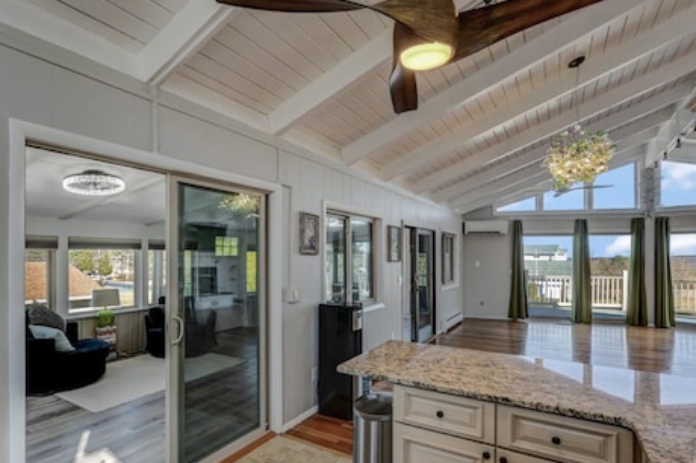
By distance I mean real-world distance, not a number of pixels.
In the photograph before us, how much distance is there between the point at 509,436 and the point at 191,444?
203 cm

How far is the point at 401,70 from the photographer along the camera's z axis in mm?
1896

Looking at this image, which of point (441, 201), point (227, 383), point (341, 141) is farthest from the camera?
point (441, 201)

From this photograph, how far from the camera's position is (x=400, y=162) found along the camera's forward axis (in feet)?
16.5

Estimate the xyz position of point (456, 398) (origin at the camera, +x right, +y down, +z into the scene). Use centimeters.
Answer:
(47, 76, 176)

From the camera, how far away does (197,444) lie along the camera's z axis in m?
2.53

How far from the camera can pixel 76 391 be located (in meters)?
3.85

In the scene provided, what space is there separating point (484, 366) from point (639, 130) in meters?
6.80

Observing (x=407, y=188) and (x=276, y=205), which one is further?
(x=407, y=188)

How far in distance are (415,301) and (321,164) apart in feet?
11.6

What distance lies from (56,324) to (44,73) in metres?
4.20

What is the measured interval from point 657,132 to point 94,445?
10.1 m

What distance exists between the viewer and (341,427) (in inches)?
133

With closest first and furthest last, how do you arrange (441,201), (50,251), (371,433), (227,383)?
(371,433) → (227,383) → (50,251) → (441,201)

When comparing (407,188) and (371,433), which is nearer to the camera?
(371,433)

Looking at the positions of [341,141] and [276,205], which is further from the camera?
[341,141]

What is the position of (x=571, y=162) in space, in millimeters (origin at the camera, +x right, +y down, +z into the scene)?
(2082, -636, 3965)

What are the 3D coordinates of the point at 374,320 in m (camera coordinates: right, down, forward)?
(0.31, 1.15, 4.95)

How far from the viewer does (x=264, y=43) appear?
2357 millimetres

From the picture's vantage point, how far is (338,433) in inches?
128

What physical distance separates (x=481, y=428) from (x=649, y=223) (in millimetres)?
9486

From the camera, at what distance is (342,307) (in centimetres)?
361

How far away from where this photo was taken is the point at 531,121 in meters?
5.25
